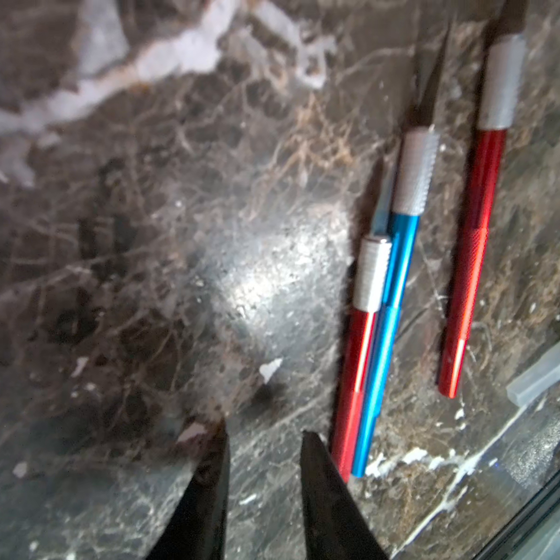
Operator: distance from camera to the bare blade seen at (512, 18)? In cm, please.
Robot: The bare blade seen at (512, 18) sits 8.3cm from the camera.
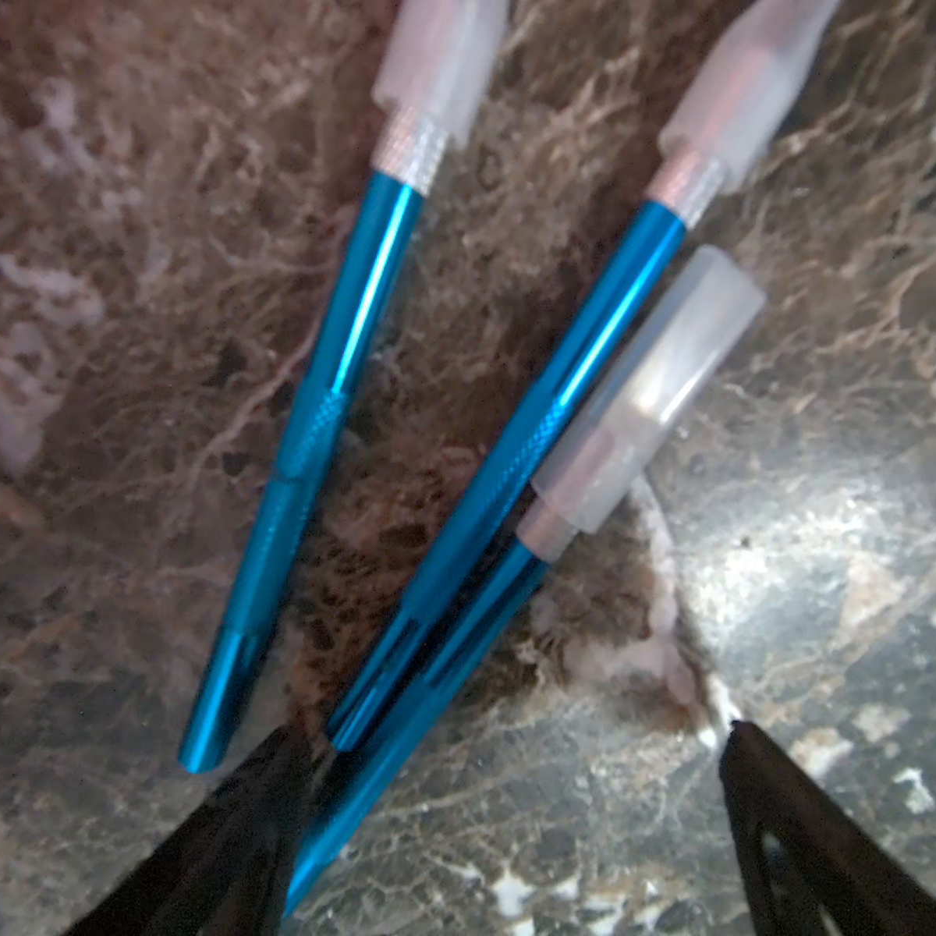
Operator: distance from camera to the protective cap seen at (446, 33)? In cm, please.
Robot: The protective cap seen at (446, 33) sits 6.3cm from the camera.
